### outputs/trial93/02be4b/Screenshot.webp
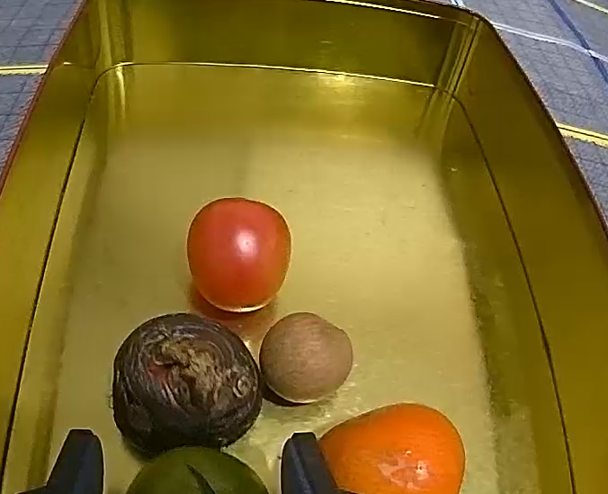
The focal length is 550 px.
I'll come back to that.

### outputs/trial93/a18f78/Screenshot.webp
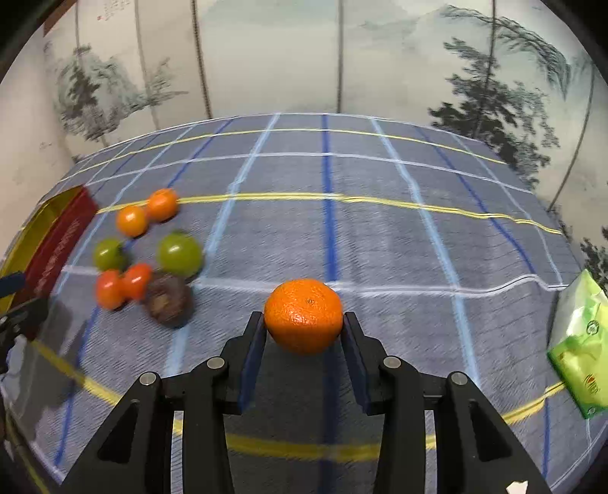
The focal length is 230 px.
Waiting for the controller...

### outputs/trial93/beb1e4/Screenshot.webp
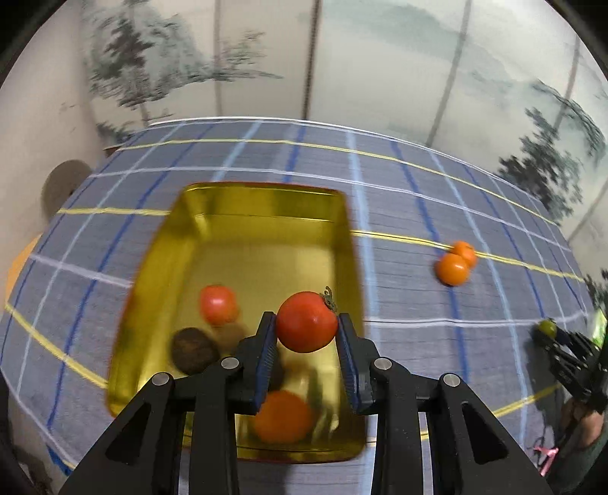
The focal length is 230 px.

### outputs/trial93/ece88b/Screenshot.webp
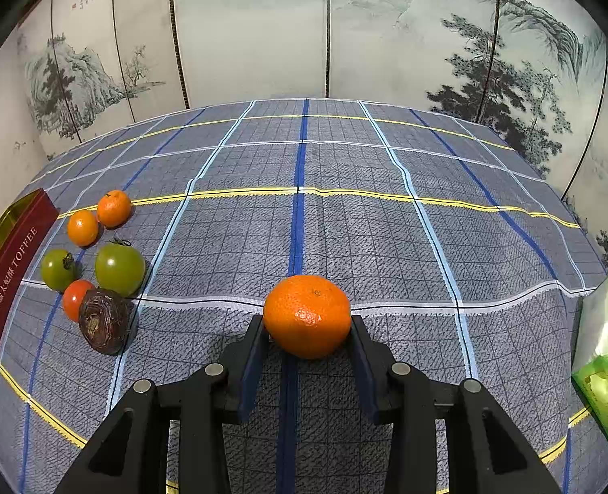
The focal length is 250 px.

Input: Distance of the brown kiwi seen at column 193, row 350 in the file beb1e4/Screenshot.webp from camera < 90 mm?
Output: no
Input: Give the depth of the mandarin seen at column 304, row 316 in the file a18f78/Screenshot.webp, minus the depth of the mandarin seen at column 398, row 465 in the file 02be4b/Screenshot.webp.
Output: -22 mm
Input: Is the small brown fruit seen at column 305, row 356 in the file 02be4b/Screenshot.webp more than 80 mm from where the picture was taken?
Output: yes
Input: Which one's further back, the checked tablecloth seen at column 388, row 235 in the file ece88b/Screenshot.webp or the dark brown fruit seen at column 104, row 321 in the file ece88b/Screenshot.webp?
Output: the checked tablecloth
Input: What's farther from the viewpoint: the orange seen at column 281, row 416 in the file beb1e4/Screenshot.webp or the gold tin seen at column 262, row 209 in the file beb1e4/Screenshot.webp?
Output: the gold tin
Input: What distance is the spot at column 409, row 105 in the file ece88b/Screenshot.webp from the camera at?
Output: 632 mm
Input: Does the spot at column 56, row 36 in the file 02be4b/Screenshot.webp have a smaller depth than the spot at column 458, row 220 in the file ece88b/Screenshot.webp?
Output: no
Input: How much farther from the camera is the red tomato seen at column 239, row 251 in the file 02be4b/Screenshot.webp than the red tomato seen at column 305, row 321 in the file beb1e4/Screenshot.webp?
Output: 54 mm
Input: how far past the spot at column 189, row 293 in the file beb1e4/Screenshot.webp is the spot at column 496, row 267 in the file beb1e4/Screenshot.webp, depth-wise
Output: 61 mm
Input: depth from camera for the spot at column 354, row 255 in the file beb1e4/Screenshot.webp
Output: 187 mm
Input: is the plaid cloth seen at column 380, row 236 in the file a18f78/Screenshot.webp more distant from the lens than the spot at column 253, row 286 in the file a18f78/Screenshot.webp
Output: yes
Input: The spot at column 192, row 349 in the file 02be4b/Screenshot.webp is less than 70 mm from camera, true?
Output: no
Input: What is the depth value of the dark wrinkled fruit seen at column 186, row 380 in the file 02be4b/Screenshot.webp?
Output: 129 mm
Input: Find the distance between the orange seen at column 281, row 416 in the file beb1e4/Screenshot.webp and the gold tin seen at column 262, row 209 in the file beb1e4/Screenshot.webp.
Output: 208 mm
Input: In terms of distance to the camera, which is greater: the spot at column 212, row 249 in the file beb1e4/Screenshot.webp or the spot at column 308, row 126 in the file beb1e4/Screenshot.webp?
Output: the spot at column 308, row 126 in the file beb1e4/Screenshot.webp
